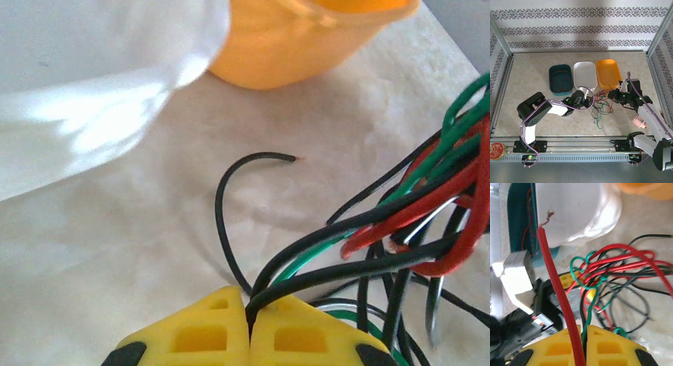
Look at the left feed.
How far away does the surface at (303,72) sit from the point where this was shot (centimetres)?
19.1 cm.
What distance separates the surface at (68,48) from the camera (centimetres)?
14.3 cm.
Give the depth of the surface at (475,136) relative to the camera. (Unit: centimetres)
7.4 cm.
